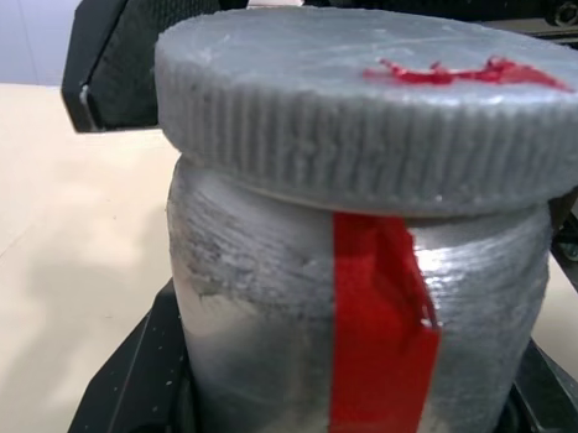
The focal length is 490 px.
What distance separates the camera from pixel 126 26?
65 mm

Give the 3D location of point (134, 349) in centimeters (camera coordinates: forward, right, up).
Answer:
(6.6, -2.1, -1.8)

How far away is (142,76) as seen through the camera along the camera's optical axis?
0.220 ft

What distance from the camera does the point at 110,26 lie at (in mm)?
63

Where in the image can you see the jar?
(364,358)

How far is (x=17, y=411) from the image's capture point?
22.7cm

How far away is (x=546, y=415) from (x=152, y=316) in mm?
54

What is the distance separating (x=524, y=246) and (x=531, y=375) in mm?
20

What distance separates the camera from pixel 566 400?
0.061 m

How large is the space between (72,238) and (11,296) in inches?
2.54

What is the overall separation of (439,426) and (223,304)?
2.9 cm

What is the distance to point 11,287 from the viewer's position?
302mm

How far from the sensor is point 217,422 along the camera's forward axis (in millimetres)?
61

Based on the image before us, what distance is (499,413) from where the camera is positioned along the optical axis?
0.198 ft

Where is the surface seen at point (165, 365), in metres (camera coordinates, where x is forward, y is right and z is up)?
(0.063, -0.016, -0.020)
